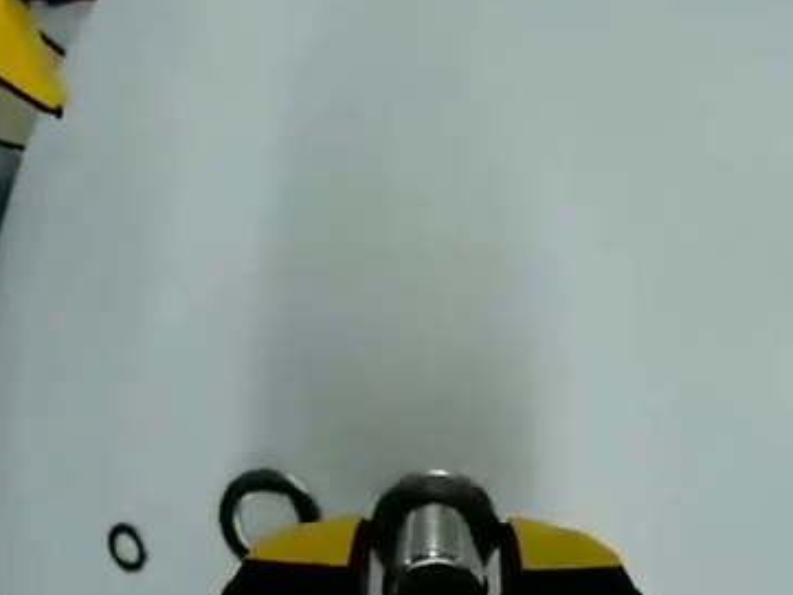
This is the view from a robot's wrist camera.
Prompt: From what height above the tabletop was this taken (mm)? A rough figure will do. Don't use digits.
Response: one hundred forty-four millimetres

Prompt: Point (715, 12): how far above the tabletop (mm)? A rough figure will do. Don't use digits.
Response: zero millimetres

